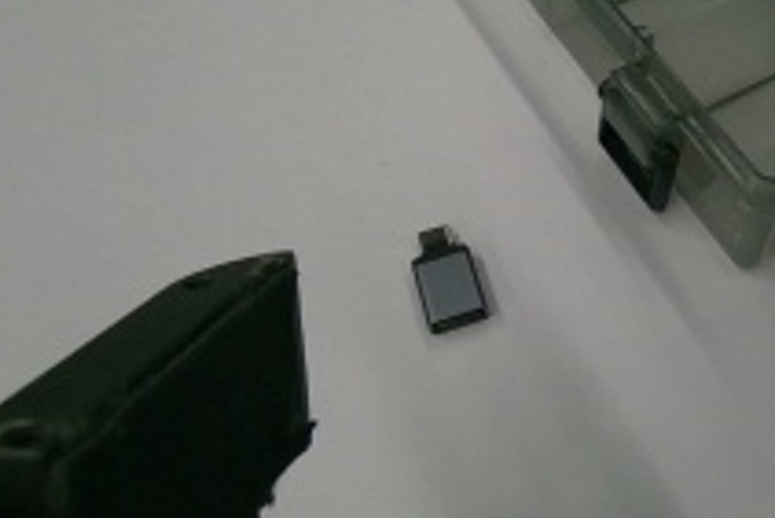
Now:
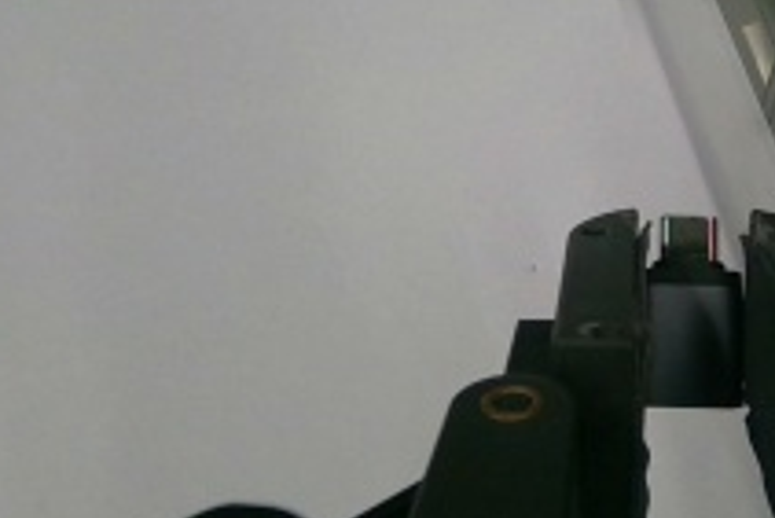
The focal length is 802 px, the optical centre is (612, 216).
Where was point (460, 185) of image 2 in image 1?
[314, 118]
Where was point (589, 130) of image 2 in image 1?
[413, 63]
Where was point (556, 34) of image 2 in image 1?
[376, 6]
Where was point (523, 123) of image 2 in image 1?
[359, 68]
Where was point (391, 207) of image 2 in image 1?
[258, 145]
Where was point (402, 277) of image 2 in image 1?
[274, 191]
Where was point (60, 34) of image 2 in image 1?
out of view
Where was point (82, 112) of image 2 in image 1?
out of view
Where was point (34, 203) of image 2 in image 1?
out of view
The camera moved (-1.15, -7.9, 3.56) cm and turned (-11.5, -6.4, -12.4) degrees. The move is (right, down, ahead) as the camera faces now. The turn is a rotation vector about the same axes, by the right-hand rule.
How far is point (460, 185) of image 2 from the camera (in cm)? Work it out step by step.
In image 1: (314, 118)
Lens distortion: small
With the camera's turn undone = (314, 118) rotated by (11.5, 6.4, 12.4) degrees = (445, -99)
Shift in y = -99 - 185 = -284 px
Pixels from centre = -99 - 216 = -315 px
Depth = (focal length × move down - pixels from centre × move ahead) / shift = (802 × (-7.9) - (-315) × 3.56) / (-284) = (-6335.8 - (-1121.4)) / (-284) = -5214.4 / (-284) = 18.4 cm
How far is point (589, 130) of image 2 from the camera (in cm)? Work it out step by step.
In image 1: (413, 63)
Lens distortion: small
With the camera's turn undone = (413, 63) rotated by (11.5, 6.4, 12.4) degrees = (552, -139)
Shift in y = -139 - 130 = -269 px
Pixels from centre = -139 - 216 = -355 px
Depth = (focal length × move down - pixels from centre × move ahead) / shift = (802 × (-7.9) - (-355) × 3.56) / (-269) = (-6335.8 - (-1263.8)) / (-269) = -5072 / (-269) = 18.9 cm
